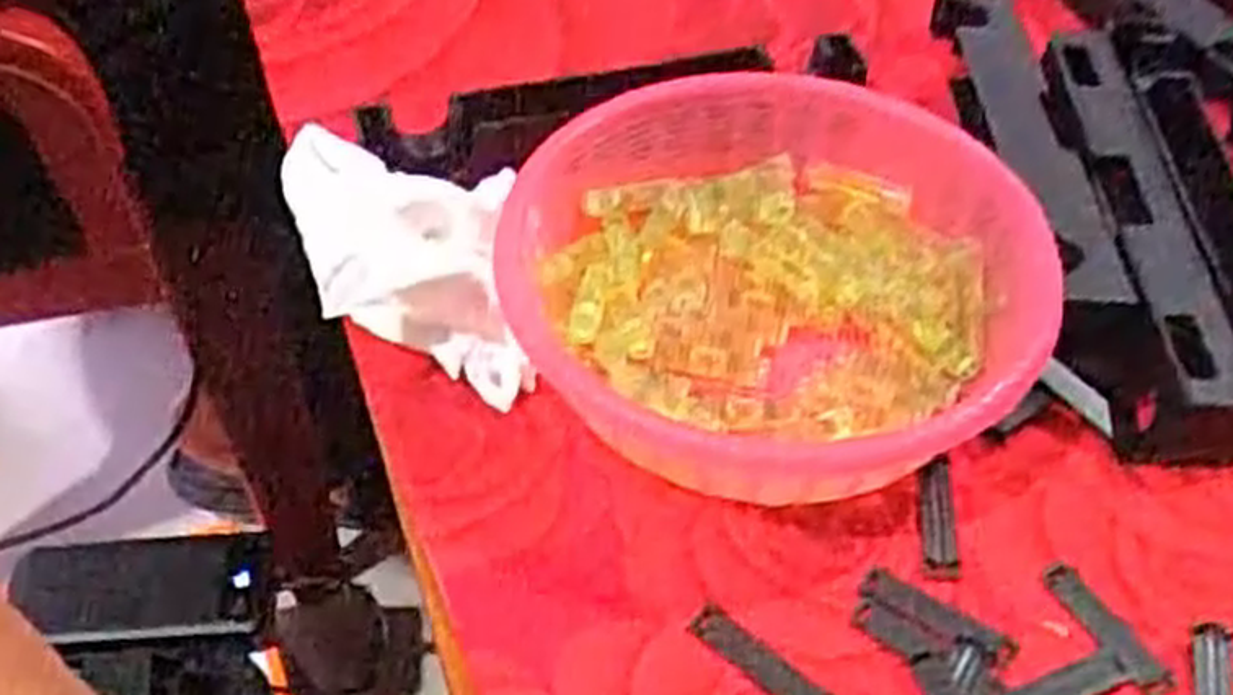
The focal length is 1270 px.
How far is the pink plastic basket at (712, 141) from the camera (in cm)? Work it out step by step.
Edges: (493, 280), (1061, 280)
True size ≈ 18.6 cm
Size in the image = 1061 − 493 = 568 px
Depth = focal length × true size / size in the image = 1270 × 18.6 / 568 = 41.6 cm
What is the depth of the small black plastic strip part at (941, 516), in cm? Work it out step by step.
Edges: (934, 459), (942, 578)
True size ≈ 3.5 cm
Size in the image = √((942 − 934)² + (578 − 459)²) = 119 px
Depth = focal length × true size / size in the image = 1270 × 3.5 / 119 = 37.4 cm
